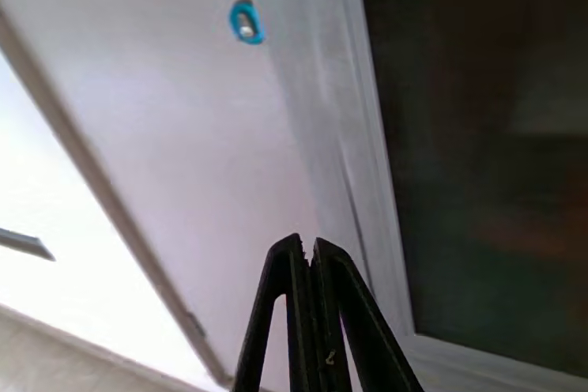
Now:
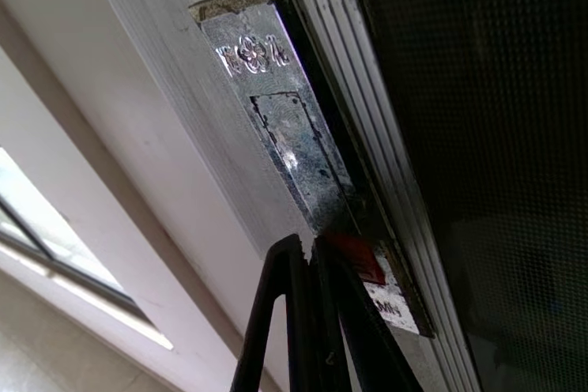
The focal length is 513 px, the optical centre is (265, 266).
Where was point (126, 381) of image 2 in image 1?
[5, 336]
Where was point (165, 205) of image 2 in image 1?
[65, 74]
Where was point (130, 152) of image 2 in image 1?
[30, 14]
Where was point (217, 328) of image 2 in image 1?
[115, 219]
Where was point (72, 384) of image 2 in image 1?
out of view
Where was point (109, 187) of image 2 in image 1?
[6, 57]
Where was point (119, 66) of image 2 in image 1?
out of view
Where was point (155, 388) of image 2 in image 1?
[39, 339]
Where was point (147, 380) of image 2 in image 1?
[30, 332]
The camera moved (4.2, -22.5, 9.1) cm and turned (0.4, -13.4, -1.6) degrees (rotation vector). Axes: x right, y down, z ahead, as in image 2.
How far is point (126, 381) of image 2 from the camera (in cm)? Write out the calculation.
Same point in image 1: (5, 336)
Lens distortion: small
With the camera's turn undone = (5, 336) rotated by (-0.4, 13.4, 1.6) degrees = (140, 329)
Shift in y = 329 - 381 = -52 px
Pixels from centre = 329 - 266 = 63 px
Depth = (focal length * move down - pixels from centre * move ahead) / shift = (513 * (-22.5) - 63 * 9.1) / (-52) = (-11542.5 - 573.3) / (-52) = -12115.8 / (-52) = 233.0 cm
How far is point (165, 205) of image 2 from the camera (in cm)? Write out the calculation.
Same point in image 1: (65, 74)
Lens distortion: small
With the camera's turn undone = (65, 74) rotated by (-0.4, 13.4, 1.6) degrees = (199, 86)
Shift in y = 86 - 205 = -119 px
Pixels from centre = 86 - 266 = -180 px
Depth = (focal length * move down - pixels from centre * move ahead) / shift = (513 * (-22.5) - (-180) * 9.1) / (-119) = (-11542.5 - (-1638)) / (-119) = -9904.5 / (-119) = 83.2 cm
